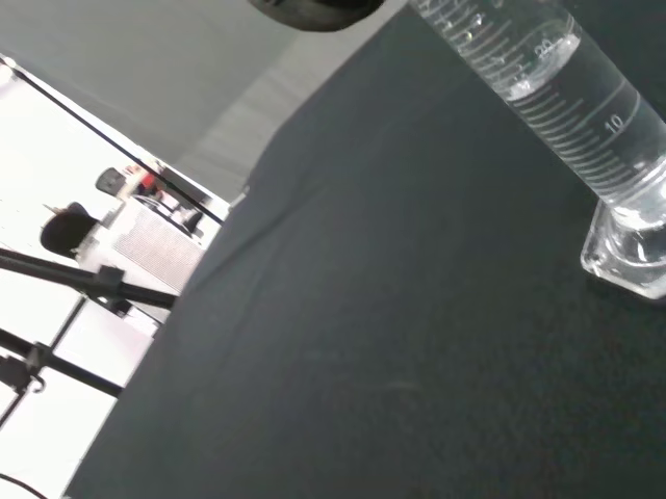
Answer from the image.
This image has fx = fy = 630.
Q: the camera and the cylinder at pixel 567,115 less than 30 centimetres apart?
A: yes
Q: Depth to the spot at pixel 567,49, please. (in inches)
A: 6.3 inches
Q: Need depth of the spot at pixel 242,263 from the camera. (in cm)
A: 60.1 centimetres
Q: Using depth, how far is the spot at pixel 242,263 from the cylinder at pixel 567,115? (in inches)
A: 18.1 inches
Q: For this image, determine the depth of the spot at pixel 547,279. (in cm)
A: 22.6 centimetres
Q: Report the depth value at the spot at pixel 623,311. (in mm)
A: 188 millimetres
